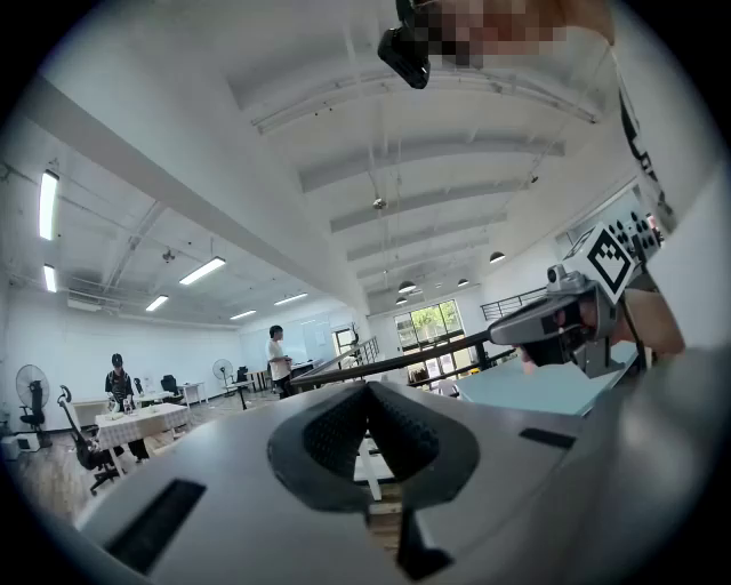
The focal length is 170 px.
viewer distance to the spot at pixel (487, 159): 8.8 feet.
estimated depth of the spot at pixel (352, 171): 8.1 feet.
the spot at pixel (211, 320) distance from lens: 17.6 feet.
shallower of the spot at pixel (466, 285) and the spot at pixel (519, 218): The spot at pixel (519, 218).
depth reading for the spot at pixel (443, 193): 12.0 feet.
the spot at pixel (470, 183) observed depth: 11.2 feet.
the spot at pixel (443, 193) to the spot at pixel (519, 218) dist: 12.4 feet.
